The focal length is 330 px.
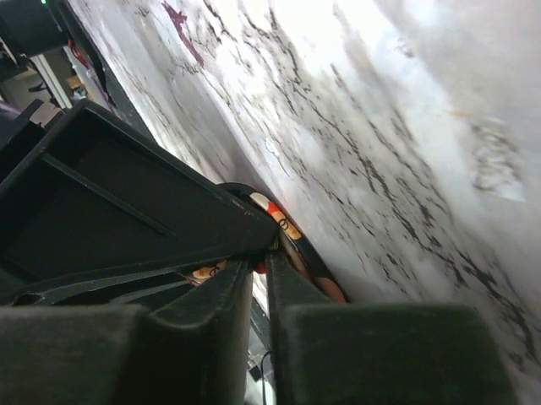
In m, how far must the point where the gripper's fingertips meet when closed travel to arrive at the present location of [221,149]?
0.048

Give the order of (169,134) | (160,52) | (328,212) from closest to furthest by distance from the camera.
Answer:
(328,212) → (160,52) → (169,134)

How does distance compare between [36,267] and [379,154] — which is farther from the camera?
[36,267]

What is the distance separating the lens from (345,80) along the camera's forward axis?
6.3cm

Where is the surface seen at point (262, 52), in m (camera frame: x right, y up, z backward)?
(-0.003, 0.038, -0.082)

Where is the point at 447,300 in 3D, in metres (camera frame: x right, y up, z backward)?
(0.038, -0.021, -0.071)

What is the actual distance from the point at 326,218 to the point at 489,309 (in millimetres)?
48

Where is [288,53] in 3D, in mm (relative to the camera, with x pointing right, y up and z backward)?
(3, 33, -73)

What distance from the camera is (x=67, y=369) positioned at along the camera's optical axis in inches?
1.22

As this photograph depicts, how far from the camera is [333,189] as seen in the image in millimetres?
87

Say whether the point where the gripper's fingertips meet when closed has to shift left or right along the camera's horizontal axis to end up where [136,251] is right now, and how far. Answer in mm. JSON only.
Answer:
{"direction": "left", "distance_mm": 41}

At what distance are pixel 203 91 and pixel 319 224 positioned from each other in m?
0.073

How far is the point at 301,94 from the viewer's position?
7.7 cm

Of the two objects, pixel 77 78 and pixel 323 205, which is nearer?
pixel 323 205

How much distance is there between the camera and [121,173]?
0.120 metres

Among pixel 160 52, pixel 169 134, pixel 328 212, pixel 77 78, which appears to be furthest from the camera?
pixel 77 78

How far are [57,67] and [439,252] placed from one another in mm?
2776

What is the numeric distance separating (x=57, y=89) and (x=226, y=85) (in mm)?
2573

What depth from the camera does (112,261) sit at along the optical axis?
0.367ft

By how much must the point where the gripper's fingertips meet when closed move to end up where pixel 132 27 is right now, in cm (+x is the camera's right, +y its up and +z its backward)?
(-6.9, 11.4, -2.6)

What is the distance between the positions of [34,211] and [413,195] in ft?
0.380

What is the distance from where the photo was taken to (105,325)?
0.120ft

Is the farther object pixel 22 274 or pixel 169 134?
pixel 169 134

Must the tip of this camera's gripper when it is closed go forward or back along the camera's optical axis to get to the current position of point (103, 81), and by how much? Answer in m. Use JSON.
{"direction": "forward", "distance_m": 0.259}

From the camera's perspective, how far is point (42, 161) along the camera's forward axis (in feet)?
0.339

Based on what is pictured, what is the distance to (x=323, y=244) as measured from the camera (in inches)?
4.35
